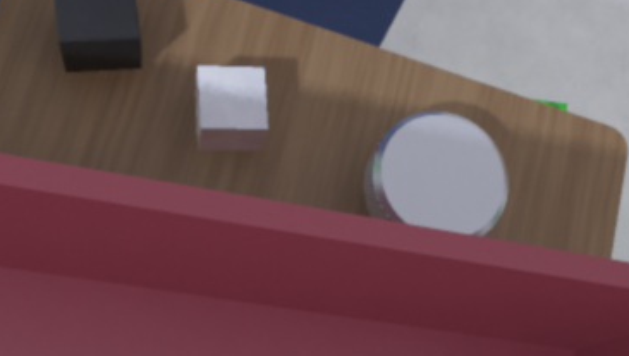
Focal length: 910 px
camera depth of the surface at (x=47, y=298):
51.4 centimetres
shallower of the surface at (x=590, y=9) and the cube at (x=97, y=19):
the cube at (x=97, y=19)
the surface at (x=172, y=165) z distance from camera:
55.1 centimetres
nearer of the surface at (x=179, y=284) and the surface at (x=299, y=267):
the surface at (x=299, y=267)
